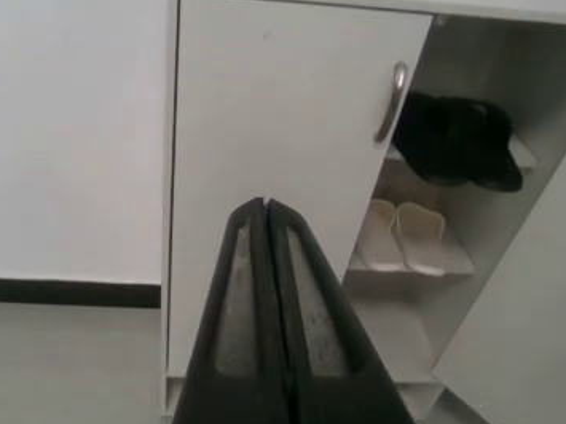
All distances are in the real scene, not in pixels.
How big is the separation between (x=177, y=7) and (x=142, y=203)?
1.736 ft

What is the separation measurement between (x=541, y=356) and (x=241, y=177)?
51.6 centimetres

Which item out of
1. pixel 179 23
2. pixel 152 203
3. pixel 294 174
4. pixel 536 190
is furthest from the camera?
pixel 152 203

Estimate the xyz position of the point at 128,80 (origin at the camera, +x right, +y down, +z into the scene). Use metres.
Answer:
(-0.240, -0.203, 0.794)

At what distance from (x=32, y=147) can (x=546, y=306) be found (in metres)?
0.817

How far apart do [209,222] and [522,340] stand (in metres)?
0.498

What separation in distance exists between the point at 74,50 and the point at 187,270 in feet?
1.229

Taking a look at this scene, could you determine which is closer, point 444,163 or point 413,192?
point 444,163

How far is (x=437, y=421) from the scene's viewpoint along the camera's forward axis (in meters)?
1.033

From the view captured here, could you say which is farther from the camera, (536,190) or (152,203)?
(152,203)

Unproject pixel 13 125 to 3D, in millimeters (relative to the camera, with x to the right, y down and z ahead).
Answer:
(-439, -142, 811)

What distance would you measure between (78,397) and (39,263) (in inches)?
10.93

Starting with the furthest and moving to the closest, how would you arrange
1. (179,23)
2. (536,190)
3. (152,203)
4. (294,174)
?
(152,203), (536,190), (294,174), (179,23)

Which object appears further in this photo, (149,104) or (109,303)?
(109,303)

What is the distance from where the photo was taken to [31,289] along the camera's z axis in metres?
1.022

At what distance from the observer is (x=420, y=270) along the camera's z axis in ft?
2.706

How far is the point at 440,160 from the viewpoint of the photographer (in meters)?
0.675

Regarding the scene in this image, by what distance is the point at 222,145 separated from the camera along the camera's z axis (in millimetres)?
560

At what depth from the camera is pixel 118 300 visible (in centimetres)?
107.0

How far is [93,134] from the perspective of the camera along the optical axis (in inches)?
33.06

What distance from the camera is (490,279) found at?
79.6 cm

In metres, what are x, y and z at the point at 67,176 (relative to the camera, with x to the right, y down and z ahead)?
(-0.378, -0.064, 0.880)

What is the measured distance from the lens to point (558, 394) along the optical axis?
77.9cm
